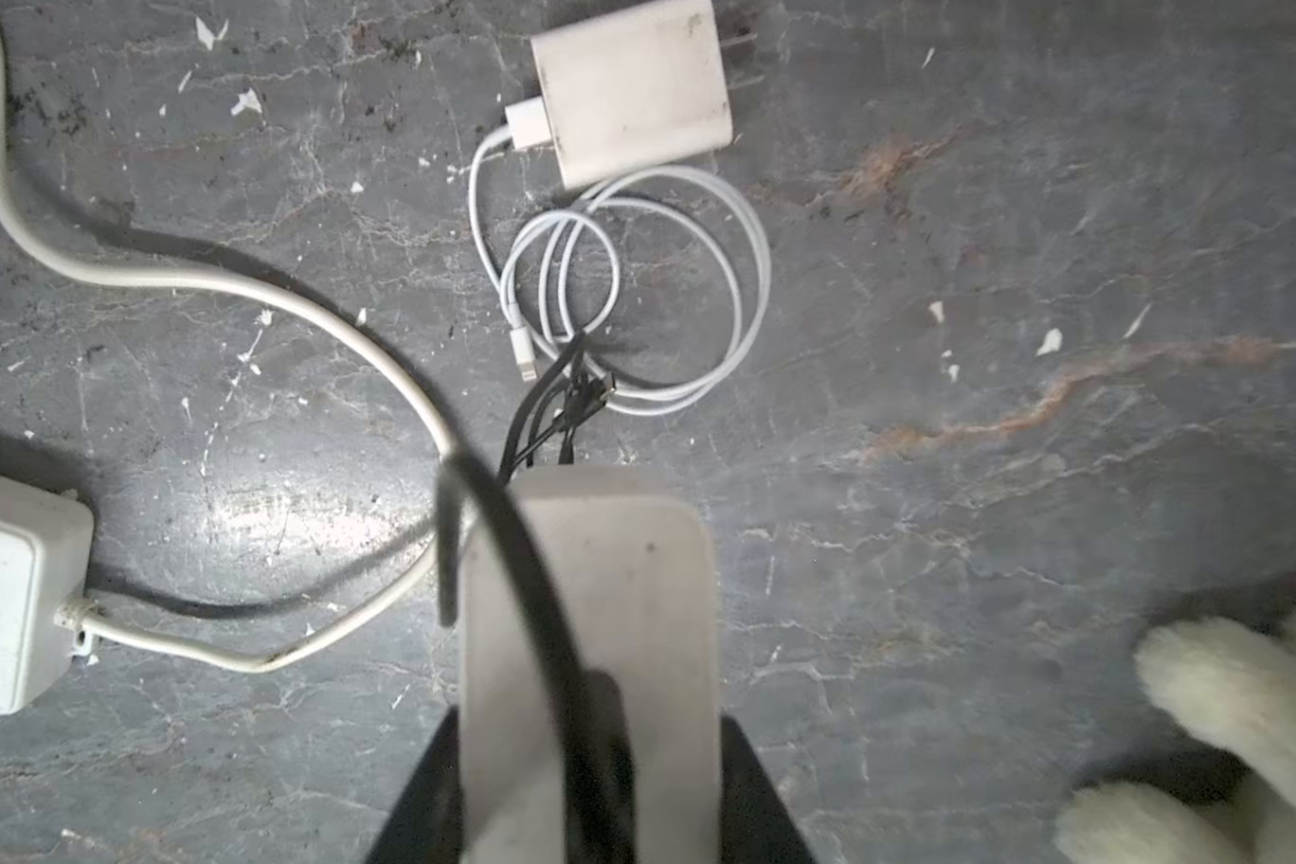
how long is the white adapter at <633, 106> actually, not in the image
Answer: Approximately 7.2cm.
